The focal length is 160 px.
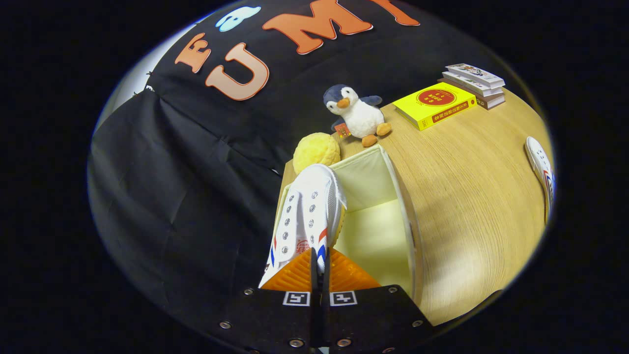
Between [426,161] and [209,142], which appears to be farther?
[209,142]

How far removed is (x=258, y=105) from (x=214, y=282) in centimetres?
104.3

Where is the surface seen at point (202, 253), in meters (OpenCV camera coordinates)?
(-0.569, 0.391, 0.560)

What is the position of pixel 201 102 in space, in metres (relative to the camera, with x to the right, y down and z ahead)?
(-0.649, -0.511, 0.597)

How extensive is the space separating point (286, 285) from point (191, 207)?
0.80 m

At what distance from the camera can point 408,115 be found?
0.38 meters

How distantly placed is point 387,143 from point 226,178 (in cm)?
82.9

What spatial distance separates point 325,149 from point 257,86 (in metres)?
0.51

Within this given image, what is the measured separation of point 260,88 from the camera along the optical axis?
579 mm

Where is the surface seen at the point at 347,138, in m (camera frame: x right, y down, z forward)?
(0.103, -0.189, 0.563)

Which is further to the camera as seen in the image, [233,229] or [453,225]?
[233,229]

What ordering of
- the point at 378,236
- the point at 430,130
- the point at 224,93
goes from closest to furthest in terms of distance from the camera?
the point at 378,236, the point at 430,130, the point at 224,93

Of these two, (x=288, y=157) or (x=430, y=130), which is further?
(x=288, y=157)

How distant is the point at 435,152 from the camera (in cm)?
30.1

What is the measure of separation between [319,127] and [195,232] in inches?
34.01

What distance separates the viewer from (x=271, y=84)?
0.56m

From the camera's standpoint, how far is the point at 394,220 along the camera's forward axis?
0.911 feet

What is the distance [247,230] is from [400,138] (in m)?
0.89

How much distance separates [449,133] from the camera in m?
0.29

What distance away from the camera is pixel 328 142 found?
1.484ft

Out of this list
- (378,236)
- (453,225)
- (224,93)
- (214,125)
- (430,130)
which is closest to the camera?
(453,225)

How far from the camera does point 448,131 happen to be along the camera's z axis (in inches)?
11.75

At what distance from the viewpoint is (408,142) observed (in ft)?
1.23
